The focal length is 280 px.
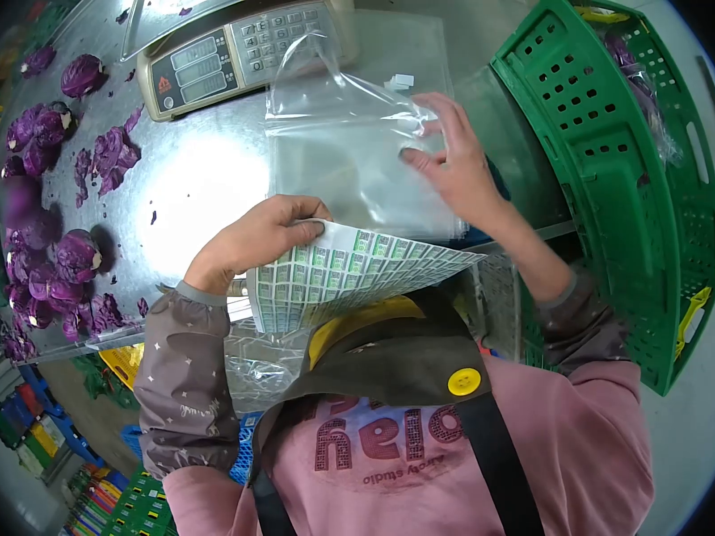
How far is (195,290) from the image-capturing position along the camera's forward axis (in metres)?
0.199

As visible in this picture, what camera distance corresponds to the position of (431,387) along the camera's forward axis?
17.7 cm

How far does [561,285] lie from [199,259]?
34.6 centimetres

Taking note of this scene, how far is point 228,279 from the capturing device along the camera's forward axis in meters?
0.227

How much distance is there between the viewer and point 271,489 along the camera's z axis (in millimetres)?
158

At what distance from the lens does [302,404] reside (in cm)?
23.8

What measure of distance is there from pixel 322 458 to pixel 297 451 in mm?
30

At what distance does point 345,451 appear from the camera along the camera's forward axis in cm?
17.9

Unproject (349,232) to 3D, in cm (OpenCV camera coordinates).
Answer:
(-0.8, -3.5, 27.1)

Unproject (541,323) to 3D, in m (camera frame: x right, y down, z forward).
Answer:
(0.214, 0.063, 0.261)

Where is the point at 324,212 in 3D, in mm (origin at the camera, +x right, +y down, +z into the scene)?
(-33, -55, 268)

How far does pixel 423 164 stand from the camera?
0.224 metres

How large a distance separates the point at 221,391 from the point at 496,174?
0.458 metres

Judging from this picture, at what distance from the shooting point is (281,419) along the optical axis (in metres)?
0.228

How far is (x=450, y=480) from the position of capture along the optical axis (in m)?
0.133
